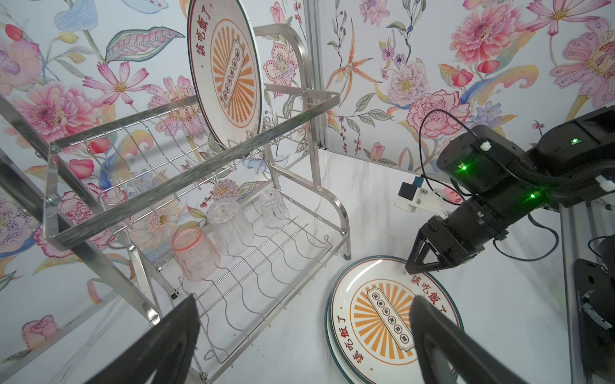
In the gripper's frame, what's the up/down move from the current aim to the white plate @ (223, 52)?
Answer:
10.8 centimeters up in the wrist view.
Advance the TCP 60 centimeters along its approach direction: would it remain short of the pink tumbler? True or false?
Answer:
False
Is the dish rack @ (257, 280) right of the gripper or left of it?
Answer:
Left, judging by the image.
How far do I need to slide sideways to line up with the white plate @ (223, 52)?
Answer:
Something like 10.7 centimeters left.
Q: lateral offset of the pink tumbler from the end effector's fingertips.
Answer:
Should be 19.6 centimeters left.
Ignoring left-right and up-down, how far ahead of the fingers along the tool axis is the dish rack?
Answer:
Roughly 27.1 centimeters ahead of the tips.
